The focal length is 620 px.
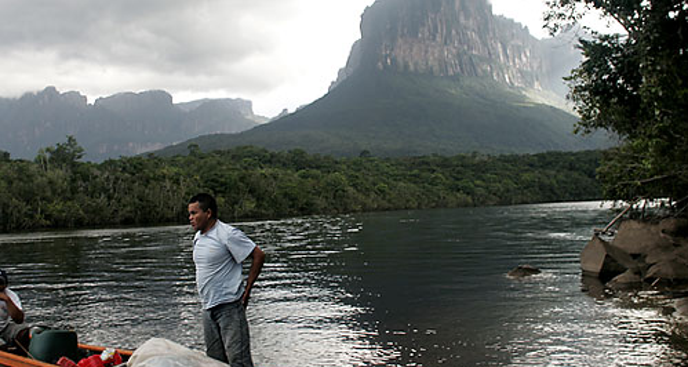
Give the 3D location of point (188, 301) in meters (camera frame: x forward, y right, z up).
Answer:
(17.35, -4.44, -3.36)

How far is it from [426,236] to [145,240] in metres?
19.7

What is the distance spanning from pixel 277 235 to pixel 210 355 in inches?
1501

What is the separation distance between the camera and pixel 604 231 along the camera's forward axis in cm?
2299

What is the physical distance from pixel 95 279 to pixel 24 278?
3276 millimetres

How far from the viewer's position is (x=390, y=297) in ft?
57.6

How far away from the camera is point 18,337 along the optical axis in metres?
9.08

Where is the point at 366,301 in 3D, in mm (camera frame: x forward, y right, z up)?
(17019, 609, -3271)

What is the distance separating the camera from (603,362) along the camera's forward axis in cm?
1029

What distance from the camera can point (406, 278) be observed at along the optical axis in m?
21.3

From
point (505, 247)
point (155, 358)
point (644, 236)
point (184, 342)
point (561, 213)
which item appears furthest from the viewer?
point (561, 213)

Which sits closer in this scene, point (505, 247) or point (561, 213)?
point (505, 247)

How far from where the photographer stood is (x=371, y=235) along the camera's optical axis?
4257 centimetres

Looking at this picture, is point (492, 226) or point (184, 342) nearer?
point (184, 342)

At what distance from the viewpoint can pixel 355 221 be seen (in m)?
62.7

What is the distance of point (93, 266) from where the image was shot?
26.8 metres

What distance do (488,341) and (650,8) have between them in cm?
949

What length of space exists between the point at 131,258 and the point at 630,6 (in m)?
24.1

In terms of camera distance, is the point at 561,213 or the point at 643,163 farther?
the point at 561,213

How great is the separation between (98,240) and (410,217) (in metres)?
33.6

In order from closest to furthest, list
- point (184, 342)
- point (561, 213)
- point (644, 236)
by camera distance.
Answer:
1. point (184, 342)
2. point (644, 236)
3. point (561, 213)

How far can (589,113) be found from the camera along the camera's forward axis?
20355mm

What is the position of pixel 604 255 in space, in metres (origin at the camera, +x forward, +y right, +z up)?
(19.57, 8.19, -2.28)
